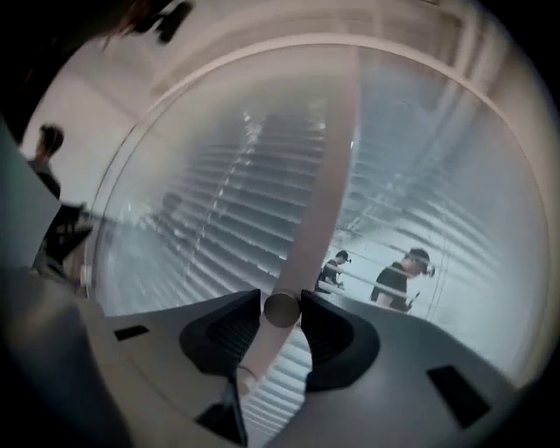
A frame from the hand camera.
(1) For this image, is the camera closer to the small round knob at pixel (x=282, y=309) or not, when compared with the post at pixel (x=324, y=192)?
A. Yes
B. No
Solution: A. Yes
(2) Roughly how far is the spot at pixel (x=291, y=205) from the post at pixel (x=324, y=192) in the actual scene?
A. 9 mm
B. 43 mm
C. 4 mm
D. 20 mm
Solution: B. 43 mm
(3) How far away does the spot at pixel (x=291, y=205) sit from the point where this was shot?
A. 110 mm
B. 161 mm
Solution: B. 161 mm
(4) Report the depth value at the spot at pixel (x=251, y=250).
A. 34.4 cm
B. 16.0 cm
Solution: B. 16.0 cm
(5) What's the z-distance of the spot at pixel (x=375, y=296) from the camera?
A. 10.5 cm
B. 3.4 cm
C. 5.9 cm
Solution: A. 10.5 cm
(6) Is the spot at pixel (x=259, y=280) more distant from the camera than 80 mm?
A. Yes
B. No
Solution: A. Yes
